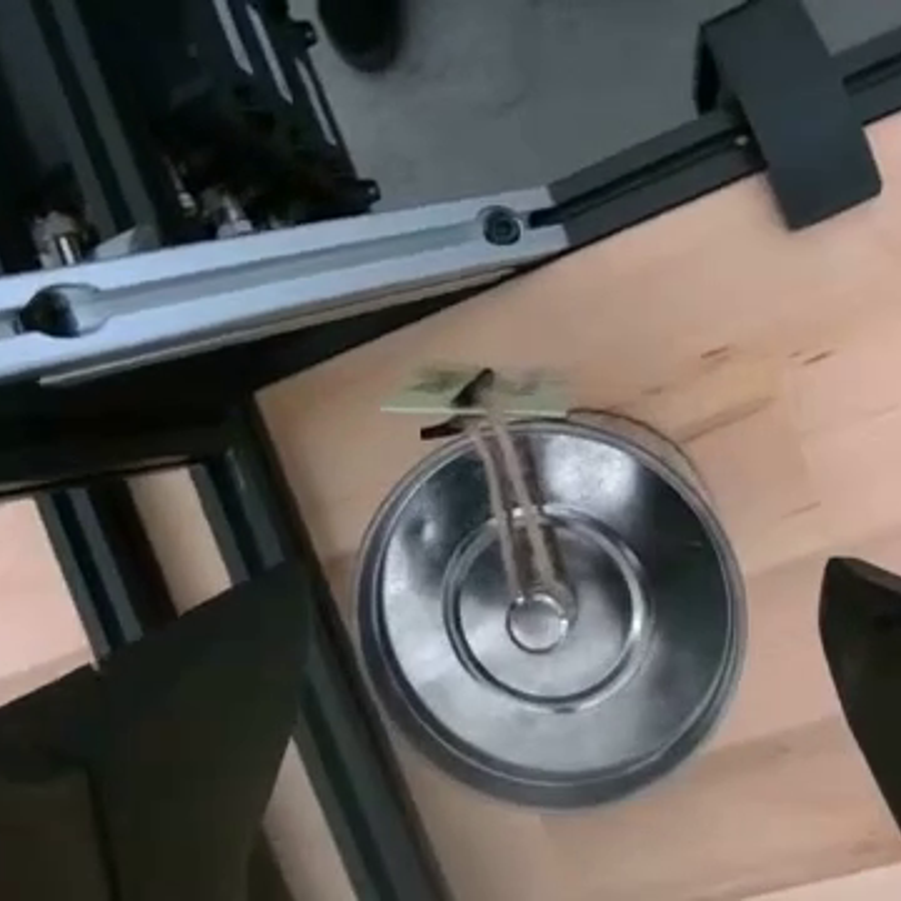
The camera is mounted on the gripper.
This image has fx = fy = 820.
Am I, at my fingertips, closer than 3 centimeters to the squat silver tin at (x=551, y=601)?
no
